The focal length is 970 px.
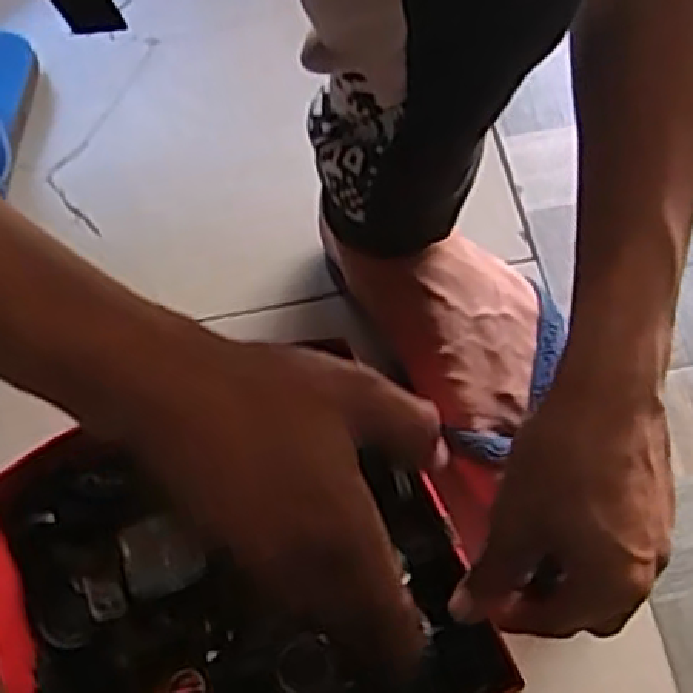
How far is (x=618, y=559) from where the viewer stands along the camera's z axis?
1.268 ft

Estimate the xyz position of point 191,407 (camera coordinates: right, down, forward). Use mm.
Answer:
(-56, 22, 364)

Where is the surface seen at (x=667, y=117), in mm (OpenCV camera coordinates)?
(126, -90, 368)

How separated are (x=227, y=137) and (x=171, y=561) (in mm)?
340

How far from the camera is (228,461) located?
0.37 meters

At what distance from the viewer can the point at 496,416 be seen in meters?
0.53

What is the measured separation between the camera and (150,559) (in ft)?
1.55

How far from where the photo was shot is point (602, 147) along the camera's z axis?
383 mm

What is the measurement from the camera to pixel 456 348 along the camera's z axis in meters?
0.53

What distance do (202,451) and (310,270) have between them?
273 millimetres

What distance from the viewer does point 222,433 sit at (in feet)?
1.20

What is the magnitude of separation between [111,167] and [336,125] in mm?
265

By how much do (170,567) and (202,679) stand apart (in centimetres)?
7.7

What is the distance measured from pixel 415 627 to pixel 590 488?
0.347ft

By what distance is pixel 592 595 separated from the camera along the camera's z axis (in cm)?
40.1

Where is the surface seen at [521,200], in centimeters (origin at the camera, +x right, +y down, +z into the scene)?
(12.0, -9.9, 65.0)

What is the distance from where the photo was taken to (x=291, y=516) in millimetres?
379

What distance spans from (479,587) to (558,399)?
3.81 inches
